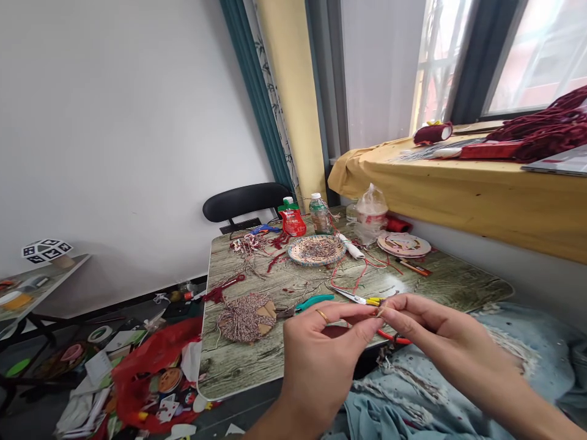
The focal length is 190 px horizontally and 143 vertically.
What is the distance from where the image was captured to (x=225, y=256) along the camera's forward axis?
71.7 cm

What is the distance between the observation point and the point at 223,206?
0.985 metres

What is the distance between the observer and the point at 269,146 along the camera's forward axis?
36.37 inches

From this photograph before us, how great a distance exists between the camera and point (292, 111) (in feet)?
2.236

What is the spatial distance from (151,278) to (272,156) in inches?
58.21

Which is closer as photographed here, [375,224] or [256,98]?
[375,224]

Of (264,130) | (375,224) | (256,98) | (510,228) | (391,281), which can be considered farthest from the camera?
(264,130)

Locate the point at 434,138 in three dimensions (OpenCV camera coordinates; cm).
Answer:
(47.1, -36.5, 70.1)

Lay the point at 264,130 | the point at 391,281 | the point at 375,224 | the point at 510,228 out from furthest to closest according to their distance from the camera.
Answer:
the point at 264,130
the point at 375,224
the point at 391,281
the point at 510,228

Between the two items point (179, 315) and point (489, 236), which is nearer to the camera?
point (489, 236)

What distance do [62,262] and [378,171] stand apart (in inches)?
61.97

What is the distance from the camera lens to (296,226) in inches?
29.86

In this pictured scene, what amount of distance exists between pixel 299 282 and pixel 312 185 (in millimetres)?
564

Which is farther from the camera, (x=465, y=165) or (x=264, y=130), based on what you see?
(x=264, y=130)

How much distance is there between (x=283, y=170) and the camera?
956 mm

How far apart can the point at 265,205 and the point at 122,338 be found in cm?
137.2

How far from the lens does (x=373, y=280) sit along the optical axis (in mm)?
520

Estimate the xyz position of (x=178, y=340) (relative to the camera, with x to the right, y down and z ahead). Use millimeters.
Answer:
(-542, 755, 854)

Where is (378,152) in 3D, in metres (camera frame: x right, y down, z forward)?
(0.297, -0.318, 0.721)

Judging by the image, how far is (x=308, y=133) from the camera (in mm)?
743

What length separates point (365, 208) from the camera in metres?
0.653

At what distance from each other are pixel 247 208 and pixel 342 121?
72.1 centimetres

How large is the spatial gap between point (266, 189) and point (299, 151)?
345mm
